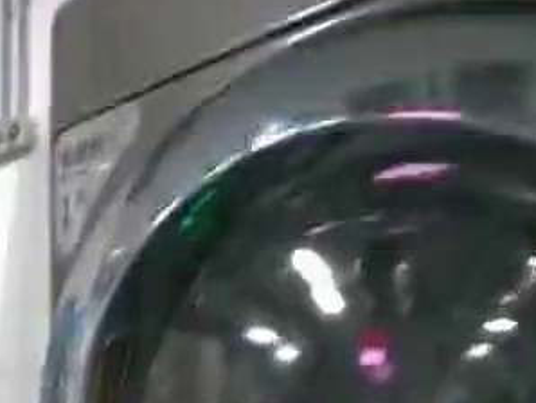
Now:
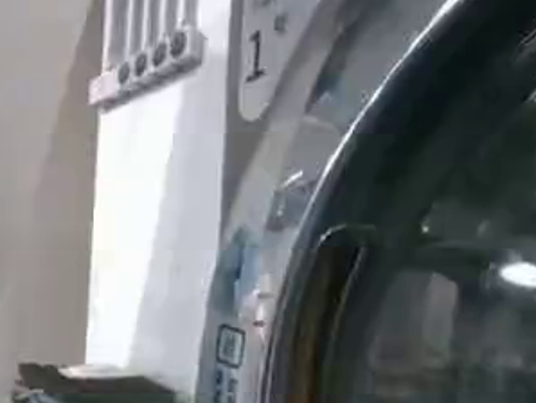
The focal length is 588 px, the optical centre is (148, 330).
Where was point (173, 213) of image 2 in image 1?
[16, 281]
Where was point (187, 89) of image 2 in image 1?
[23, 170]
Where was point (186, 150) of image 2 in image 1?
[25, 224]
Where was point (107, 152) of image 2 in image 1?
out of view
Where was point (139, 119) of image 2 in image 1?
out of view
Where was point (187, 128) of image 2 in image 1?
[25, 205]
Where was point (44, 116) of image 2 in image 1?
out of view
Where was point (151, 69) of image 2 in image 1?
out of view
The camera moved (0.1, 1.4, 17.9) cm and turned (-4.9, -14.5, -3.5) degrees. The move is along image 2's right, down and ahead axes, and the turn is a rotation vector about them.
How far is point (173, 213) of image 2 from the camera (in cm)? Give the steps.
Same point in image 1: (16, 281)
Lens distortion: small
With the camera's turn undone = (16, 281) rotated by (4.9, 14.5, 3.5) degrees = (171, 228)
Parallax in y = 228 - 213 = 15 px
Pixels from centre = 228 - 330 = -102 px
Depth = (focal length * move down - pixels from centre * move ahead) / parallax = (588 * 1.4 - (-102) * 17.9) / 15 = (823.2 - (-1825.8)) / 15 = 2649 / 15 = 176.6 cm
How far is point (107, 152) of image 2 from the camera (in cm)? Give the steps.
Same point in image 1: out of view, so can't triangulate
Depth ≈ 197.6 cm
